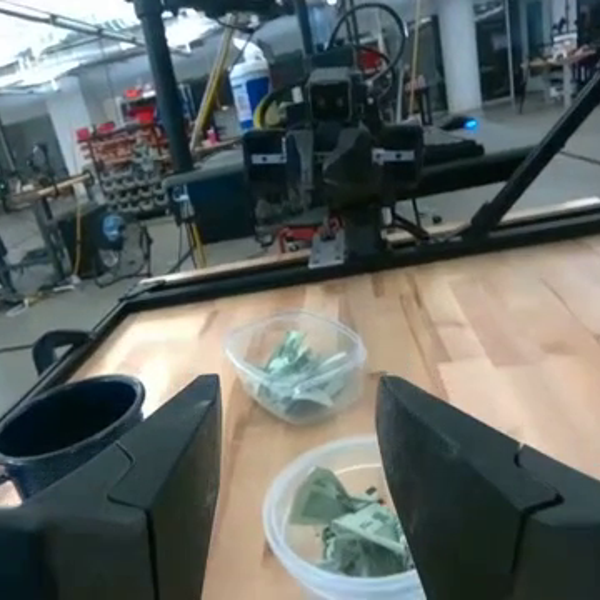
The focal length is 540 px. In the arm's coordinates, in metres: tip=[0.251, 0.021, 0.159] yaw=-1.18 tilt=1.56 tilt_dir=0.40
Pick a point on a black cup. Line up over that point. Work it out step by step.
Black cup: at (59, 430)
Spot straight below the gripper: below the image
Error right in the image ≈ -0.159 m
Error up in the image ≈ 0.193 m
Image right, in the arm's axes = (cos(yaw), sin(yaw)) = (cos(-1.18), sin(-1.18)) = (0.381, -0.925)
Image up, in the arm's axes = (-sin(yaw), cos(yaw)) = (0.925, 0.381)
Move = error right * image right + error up * image up = -0.159 * (0.381, -0.925) + 0.193 * (0.925, 0.381) = (0.118, 0.221) m
Target = tip + move = (0.251, 0.021) + (0.118, 0.221) = (0.369, 0.242) m
Length of the move = sqrt(0.118^2 + 0.221^2) = 0.251 m
Lined up before the move (within 0.02 m)? 0.251 >= 0.02, so no
